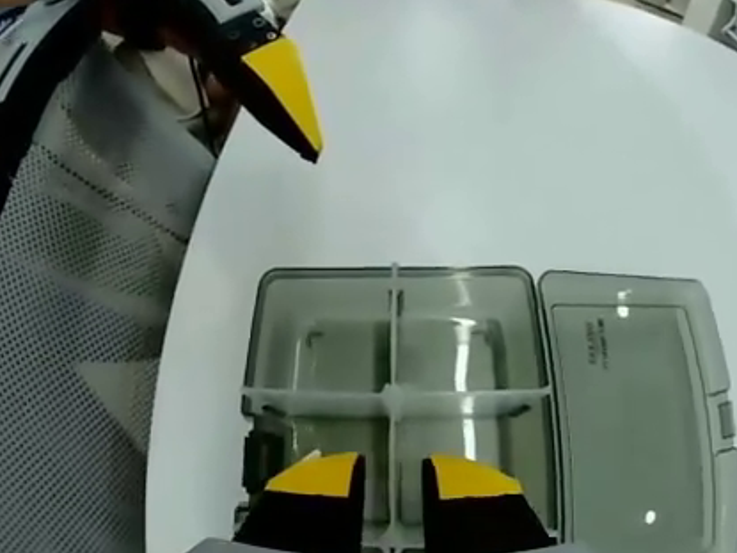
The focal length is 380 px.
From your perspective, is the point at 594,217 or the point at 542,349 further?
the point at 594,217

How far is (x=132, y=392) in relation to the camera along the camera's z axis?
0.191m

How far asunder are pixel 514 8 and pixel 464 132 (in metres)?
0.334

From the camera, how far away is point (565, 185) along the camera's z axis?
0.761 ft

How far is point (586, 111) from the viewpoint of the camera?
0.275m

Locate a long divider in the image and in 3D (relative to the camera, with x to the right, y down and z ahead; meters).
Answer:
(393, 336), at (0.012, 0.029, 0.178)

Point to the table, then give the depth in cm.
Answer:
[535, 121], 26.8 cm

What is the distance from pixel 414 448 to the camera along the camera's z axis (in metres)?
0.161

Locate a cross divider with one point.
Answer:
(464, 400)

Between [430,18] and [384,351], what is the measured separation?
1.356 feet

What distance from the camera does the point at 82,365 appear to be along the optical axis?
0.571ft

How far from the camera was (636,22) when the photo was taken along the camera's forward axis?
0.415 meters

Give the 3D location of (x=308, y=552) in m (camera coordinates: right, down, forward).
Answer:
(-0.013, 0.055, 0.060)

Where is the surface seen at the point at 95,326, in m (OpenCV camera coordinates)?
(-0.173, 0.029, 0.190)

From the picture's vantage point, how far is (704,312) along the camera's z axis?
5.74 inches

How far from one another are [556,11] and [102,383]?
2.213ft

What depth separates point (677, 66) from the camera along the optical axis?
33.7 centimetres

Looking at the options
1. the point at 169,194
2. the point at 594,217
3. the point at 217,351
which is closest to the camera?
the point at 217,351

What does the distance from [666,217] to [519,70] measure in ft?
0.662

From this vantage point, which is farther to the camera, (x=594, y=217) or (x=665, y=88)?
(x=665, y=88)
